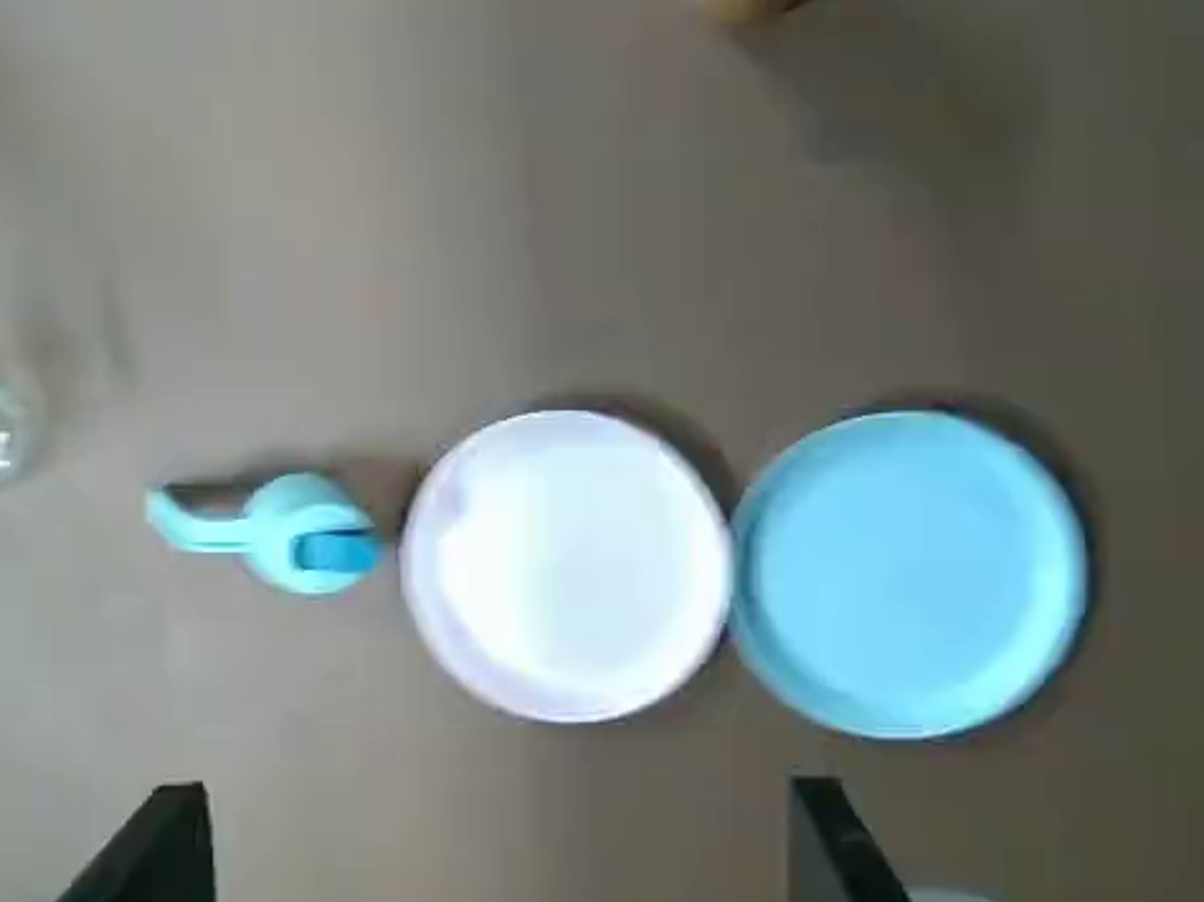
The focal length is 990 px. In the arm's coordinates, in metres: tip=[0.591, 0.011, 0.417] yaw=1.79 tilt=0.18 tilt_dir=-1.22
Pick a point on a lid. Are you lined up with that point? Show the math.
Lid: at (269, 535)
Spot straight below the gripper: (676, 441)
Error right in the image ≈ -0.216 m
Error up in the image ≈ -0.046 m
Image right, in the arm's axes = (cos(yaw), sin(yaw)) = (cos(1.79), sin(1.79)) = (-0.217, 0.976)
Image up, in the arm's axes = (-sin(yaw), cos(yaw)) = (-0.976, -0.217)
Move = error right * image right + error up * image up = -0.216 * (-0.217, 0.976) + (-0.046) * (-0.976, -0.217) = (0.092, -0.201) m
New position = tip + move = (0.591, 0.011) + (0.092, -0.201) = (0.683, -0.190) m
Distance to move = sqrt(0.092^2 + (-0.201)^2) = 0.221 m
Lined up (within 0.02 m)? 0.221 >= 0.02, so no
